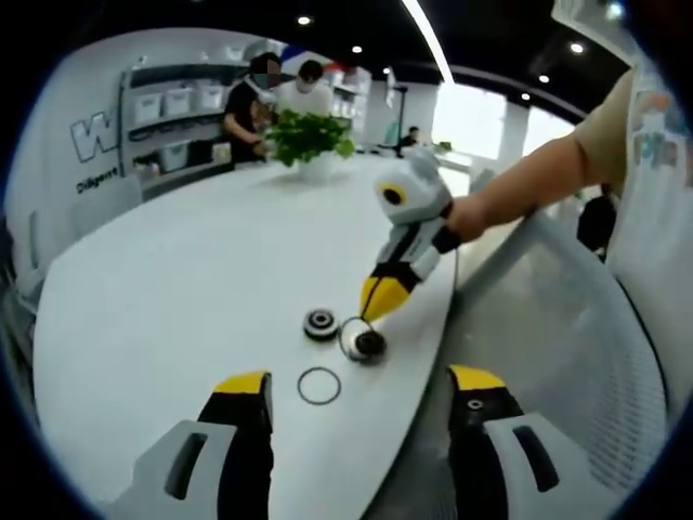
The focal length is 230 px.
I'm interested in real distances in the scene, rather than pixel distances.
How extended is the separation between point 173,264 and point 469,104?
5565mm

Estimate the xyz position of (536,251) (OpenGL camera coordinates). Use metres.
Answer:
(0.243, 0.021, -0.239)

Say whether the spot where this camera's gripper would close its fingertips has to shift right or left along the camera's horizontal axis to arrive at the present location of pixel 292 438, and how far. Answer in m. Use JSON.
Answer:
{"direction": "left", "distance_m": 0.060}

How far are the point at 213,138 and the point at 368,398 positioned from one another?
2.928 m

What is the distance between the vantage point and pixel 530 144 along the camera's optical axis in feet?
11.157

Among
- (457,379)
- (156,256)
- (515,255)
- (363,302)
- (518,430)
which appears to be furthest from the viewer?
(156,256)

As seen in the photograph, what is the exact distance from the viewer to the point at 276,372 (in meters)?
0.219

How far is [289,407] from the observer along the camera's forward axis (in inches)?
7.40

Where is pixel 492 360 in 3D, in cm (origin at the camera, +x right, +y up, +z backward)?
(16.1, -10.9, -22.1)

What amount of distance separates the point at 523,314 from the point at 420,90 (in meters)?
5.571

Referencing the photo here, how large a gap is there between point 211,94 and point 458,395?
244.9 cm

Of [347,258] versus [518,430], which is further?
[347,258]

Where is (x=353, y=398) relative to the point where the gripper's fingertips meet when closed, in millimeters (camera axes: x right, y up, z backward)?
(-5, -73, -90)

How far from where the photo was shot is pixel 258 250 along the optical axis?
16.36 inches

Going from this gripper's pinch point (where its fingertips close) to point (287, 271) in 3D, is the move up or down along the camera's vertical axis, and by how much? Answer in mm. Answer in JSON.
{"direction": "up", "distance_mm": 52}

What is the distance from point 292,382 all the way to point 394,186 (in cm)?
23.3

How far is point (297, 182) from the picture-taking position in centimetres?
86.8

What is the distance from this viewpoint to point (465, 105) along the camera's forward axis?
3.670 m

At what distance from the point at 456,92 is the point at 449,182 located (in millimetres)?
4417

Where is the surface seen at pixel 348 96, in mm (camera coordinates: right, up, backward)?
(-116, 2948, -3212)

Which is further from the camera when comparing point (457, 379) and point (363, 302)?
point (363, 302)

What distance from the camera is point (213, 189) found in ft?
2.613

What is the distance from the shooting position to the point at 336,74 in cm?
260.4

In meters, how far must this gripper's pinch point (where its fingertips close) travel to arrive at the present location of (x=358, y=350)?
0.123

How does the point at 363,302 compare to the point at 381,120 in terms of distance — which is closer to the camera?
the point at 363,302

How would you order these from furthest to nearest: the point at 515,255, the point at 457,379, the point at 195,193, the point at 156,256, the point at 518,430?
the point at 195,193, the point at 156,256, the point at 515,255, the point at 457,379, the point at 518,430

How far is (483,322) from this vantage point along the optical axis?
27.9 centimetres
